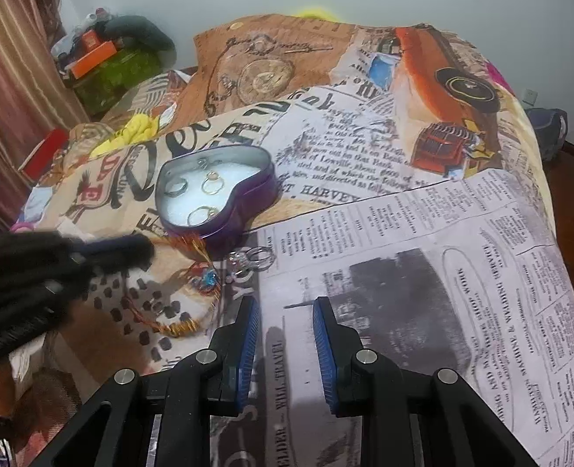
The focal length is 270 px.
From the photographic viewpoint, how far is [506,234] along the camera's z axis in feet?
0.516

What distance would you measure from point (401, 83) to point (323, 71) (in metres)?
0.156

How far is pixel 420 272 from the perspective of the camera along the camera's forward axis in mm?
156

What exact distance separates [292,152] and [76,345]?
25.2 centimetres

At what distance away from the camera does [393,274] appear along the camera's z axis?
16.1 centimetres

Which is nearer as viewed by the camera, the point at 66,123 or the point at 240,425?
the point at 240,425

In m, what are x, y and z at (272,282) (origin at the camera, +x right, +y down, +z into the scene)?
(-0.009, 0.031, 0.172)

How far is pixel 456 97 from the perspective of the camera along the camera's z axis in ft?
1.325

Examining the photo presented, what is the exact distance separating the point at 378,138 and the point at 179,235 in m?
0.201

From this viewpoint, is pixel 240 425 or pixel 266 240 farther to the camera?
pixel 266 240

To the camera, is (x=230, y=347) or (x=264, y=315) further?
(x=264, y=315)

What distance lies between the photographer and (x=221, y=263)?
18.9 cm

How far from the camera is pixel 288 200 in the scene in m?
0.219

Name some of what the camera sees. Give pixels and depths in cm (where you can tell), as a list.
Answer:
- bracelet [178, 326]
- blue charm [206, 278]: 17.9 cm
- bed [444, 257]: 15.9 cm
- curtain [6, 60]
- purple heart-shaped tin [261, 186]: 20.2 cm

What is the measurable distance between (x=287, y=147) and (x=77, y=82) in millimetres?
1724

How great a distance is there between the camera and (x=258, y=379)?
127 millimetres

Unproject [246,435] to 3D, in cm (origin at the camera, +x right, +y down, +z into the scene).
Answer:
(-1.9, 9.5, 10.0)

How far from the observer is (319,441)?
92 millimetres
